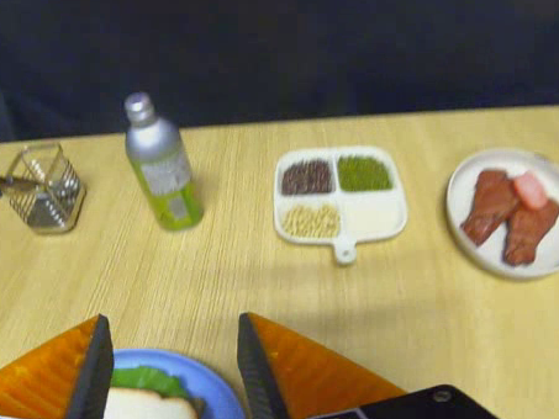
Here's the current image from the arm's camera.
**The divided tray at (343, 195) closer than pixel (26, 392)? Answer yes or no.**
No.

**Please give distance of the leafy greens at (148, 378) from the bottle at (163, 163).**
25.3 cm.

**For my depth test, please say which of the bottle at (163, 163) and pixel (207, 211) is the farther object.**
Pixel (207, 211).

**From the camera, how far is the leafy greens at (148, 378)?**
34.1 cm.

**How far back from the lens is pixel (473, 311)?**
38.7 cm.

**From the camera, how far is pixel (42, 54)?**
62.7 cm.

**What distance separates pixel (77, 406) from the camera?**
8.1 cm.

